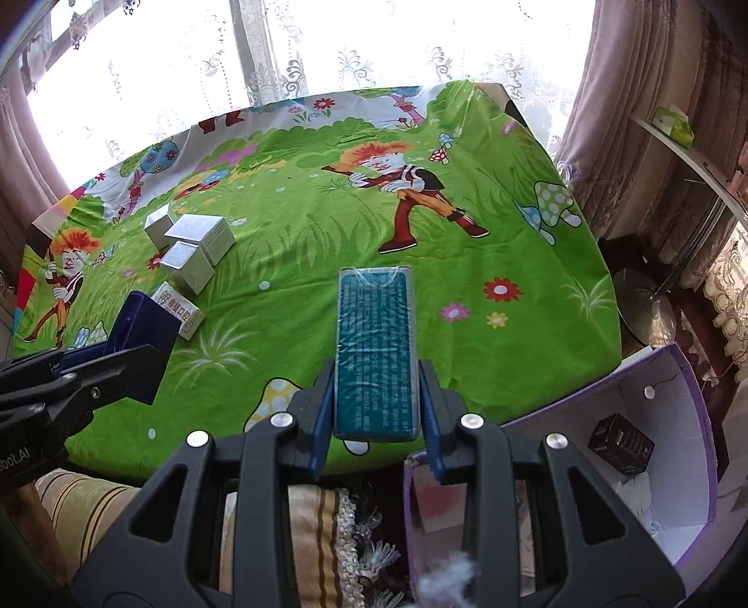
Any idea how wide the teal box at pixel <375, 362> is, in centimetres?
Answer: 2.9 cm
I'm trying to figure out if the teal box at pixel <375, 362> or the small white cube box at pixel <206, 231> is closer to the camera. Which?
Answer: the teal box
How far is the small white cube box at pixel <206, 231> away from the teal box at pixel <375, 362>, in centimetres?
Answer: 24.9 cm
